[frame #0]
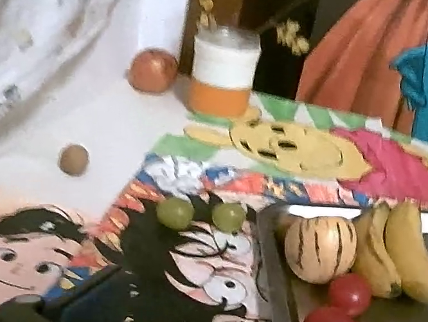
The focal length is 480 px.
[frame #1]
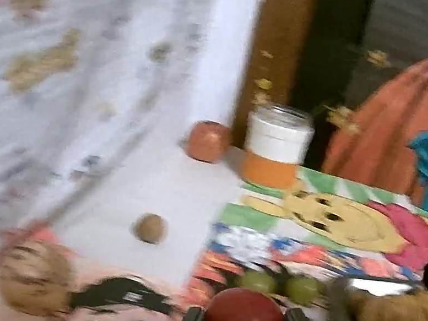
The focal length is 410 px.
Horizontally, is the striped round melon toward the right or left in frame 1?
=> left
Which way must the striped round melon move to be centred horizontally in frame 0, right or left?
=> left
